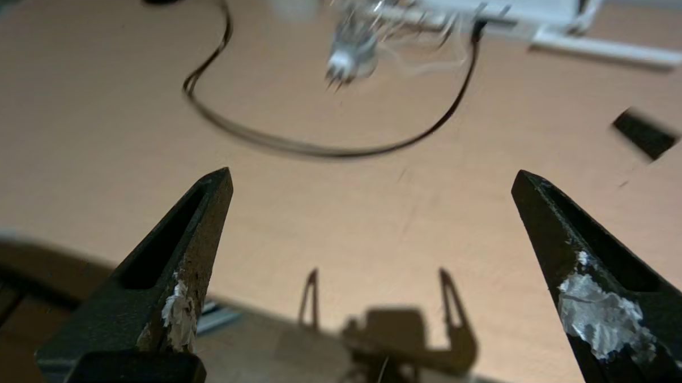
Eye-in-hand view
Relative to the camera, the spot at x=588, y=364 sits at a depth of 8 cm.
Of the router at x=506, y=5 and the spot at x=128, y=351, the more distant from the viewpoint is the router at x=506, y=5.
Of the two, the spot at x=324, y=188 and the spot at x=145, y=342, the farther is the spot at x=324, y=188.
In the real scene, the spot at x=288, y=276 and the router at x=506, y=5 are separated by 46 cm, point to point.
